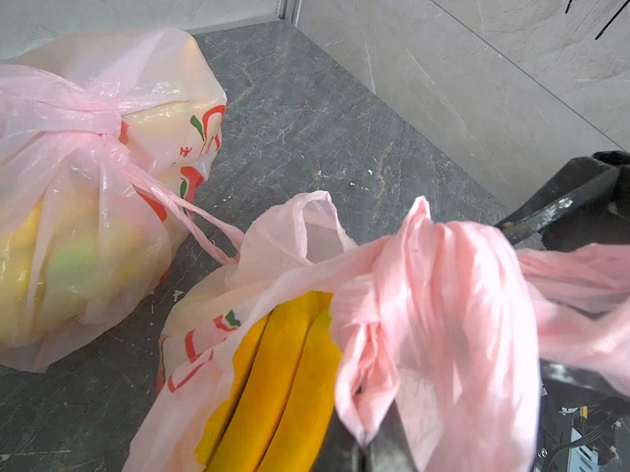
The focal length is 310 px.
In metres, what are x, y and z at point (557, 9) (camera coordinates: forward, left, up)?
(0.396, -0.370, 0.325)

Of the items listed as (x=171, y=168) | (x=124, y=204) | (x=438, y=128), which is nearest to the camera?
(x=124, y=204)

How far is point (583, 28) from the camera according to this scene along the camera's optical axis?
1.270ft

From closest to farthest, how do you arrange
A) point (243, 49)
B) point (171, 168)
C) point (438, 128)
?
point (171, 168) < point (243, 49) < point (438, 128)

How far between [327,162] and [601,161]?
1.284ft

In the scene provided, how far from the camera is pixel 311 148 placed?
1.614 ft

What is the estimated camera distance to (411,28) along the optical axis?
0.557m

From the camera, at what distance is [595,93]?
41.7 cm

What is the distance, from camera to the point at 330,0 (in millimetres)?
638

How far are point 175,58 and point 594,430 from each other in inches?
24.35

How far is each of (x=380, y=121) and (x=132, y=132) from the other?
432 millimetres

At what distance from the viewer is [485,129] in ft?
1.850

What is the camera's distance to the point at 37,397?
0.284 m

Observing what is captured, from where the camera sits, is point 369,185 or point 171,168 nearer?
point 171,168

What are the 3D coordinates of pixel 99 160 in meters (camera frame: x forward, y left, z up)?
(0.241, 0.147, 0.051)

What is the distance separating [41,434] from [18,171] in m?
0.180

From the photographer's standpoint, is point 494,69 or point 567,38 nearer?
point 567,38

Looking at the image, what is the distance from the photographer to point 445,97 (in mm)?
585

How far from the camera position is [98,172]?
0.240 metres

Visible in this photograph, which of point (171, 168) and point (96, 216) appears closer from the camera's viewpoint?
point (96, 216)

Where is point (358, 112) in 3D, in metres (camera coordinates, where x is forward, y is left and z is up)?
(0.577, -0.086, 0.224)

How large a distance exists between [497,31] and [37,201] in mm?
622

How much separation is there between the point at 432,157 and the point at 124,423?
54.6 centimetres
